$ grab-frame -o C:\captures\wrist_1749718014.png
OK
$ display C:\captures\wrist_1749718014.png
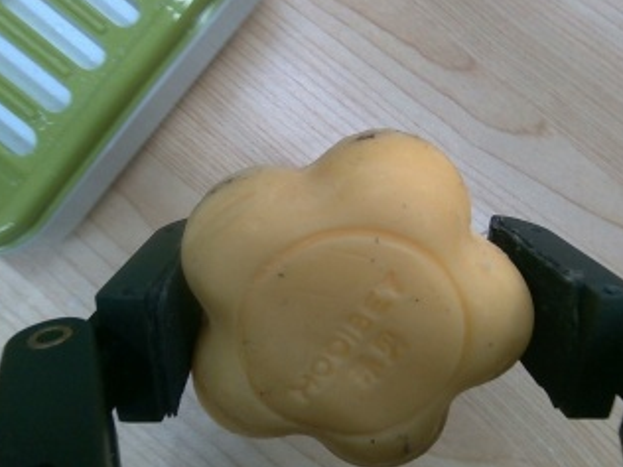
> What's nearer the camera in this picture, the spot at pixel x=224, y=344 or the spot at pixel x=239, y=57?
spot at pixel x=224, y=344
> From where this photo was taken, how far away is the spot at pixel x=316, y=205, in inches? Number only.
2.5
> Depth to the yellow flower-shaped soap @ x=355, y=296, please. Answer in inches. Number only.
2.5
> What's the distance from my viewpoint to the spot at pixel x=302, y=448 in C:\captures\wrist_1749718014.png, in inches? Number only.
5.7
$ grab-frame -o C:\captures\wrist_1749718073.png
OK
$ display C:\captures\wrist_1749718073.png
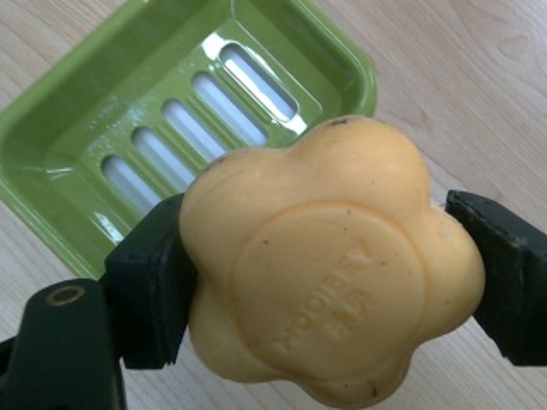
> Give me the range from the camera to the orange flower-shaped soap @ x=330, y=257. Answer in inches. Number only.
2.4
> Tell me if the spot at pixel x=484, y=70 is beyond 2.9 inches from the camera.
yes
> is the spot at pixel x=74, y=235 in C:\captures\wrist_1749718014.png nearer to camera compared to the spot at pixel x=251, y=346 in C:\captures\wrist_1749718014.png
no
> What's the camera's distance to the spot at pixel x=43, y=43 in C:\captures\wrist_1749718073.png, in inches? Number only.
7.0
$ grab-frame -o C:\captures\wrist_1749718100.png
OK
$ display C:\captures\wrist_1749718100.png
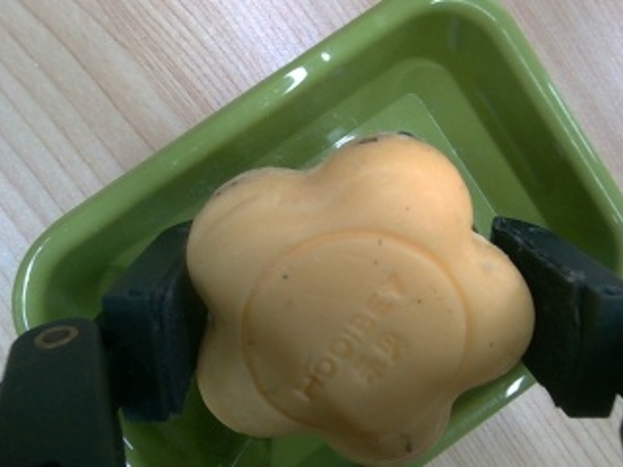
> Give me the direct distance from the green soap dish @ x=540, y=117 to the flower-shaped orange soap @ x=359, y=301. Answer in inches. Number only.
2.6
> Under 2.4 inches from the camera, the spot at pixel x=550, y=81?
no
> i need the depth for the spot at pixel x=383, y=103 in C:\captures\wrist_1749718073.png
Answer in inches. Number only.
6.6
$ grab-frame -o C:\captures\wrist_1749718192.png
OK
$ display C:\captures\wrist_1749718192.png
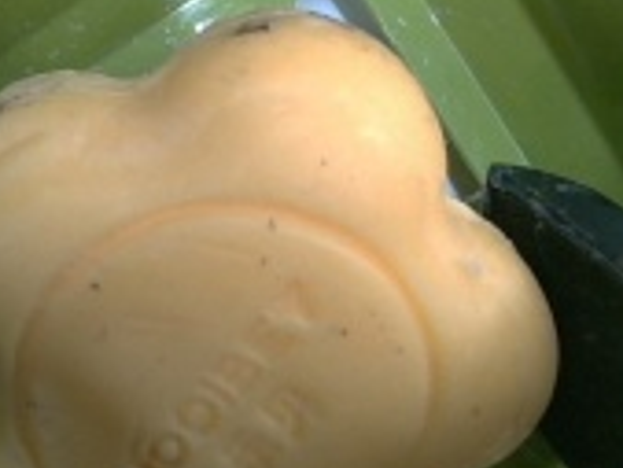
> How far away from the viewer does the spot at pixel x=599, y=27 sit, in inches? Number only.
4.0
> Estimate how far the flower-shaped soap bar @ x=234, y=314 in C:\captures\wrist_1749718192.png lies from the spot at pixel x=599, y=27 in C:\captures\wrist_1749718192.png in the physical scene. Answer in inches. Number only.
2.6
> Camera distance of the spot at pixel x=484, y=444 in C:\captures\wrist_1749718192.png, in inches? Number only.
2.8
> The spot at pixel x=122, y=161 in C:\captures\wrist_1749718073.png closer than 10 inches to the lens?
yes
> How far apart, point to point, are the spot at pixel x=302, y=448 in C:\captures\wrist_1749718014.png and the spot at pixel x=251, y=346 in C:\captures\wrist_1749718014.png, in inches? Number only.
3.8
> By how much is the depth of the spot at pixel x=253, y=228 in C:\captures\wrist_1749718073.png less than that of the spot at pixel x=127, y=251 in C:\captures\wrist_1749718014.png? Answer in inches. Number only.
3.2
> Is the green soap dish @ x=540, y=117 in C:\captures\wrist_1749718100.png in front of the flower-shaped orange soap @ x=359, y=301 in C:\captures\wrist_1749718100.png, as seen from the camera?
no
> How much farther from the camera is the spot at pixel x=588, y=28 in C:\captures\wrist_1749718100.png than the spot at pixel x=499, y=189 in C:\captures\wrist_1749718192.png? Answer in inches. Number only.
1.2
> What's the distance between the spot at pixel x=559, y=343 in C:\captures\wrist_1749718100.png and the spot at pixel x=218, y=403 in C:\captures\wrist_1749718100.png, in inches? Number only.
2.4
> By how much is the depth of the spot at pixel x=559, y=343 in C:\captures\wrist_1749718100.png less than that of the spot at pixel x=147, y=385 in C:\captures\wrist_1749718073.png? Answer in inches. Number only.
3.6
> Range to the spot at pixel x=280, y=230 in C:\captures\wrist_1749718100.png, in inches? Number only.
2.5
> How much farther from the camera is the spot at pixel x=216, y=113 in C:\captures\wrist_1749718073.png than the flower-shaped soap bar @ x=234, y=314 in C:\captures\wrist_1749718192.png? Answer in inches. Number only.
3.8
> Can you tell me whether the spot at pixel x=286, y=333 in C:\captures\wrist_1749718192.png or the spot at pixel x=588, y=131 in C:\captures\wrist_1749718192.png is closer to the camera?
spot at pixel x=286, y=333 in C:\captures\wrist_1749718192.png
